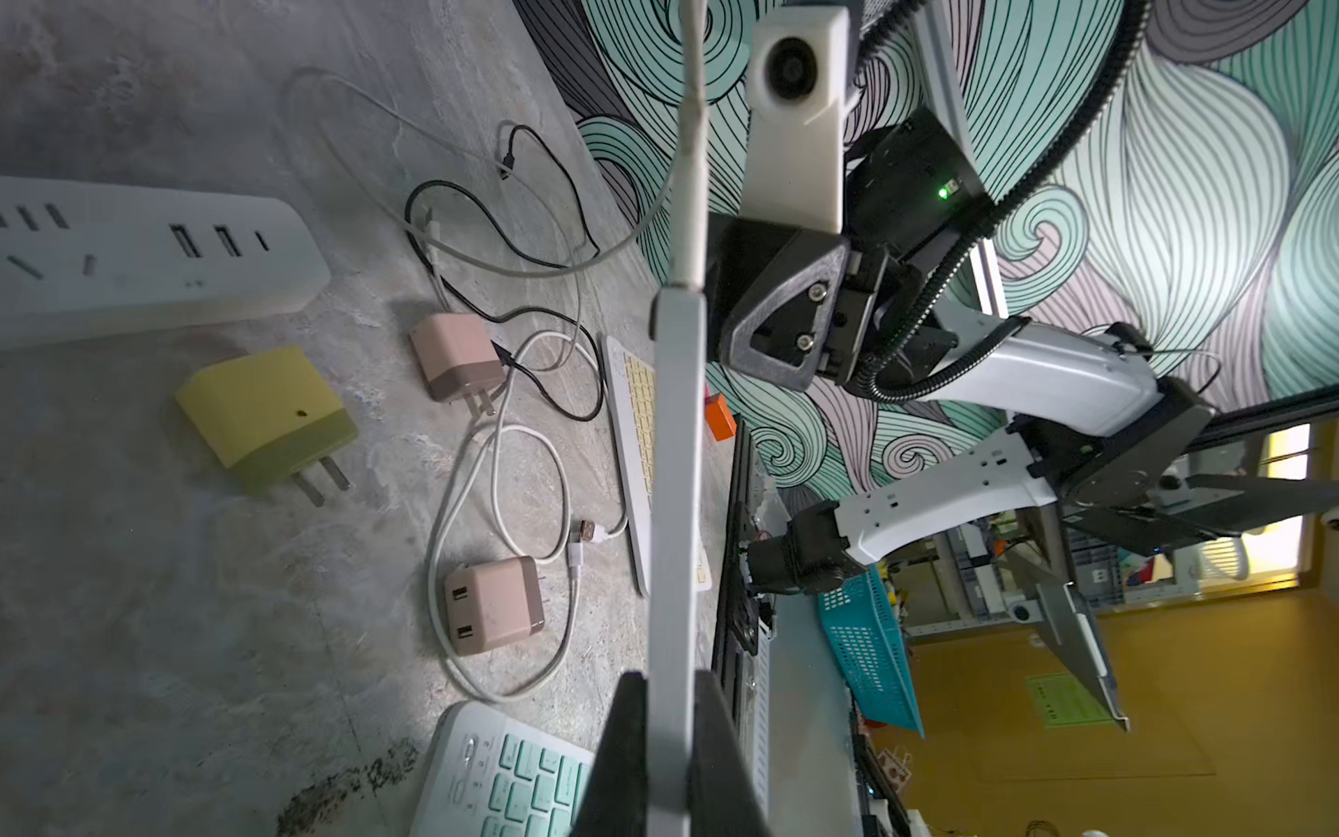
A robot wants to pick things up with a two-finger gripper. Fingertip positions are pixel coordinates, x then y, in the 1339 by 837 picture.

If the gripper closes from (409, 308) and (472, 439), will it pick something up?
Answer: Yes

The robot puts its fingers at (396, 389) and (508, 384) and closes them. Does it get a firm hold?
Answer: Yes

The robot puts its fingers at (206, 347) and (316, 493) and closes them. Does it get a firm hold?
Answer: Yes

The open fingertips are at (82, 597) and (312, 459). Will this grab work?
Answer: No

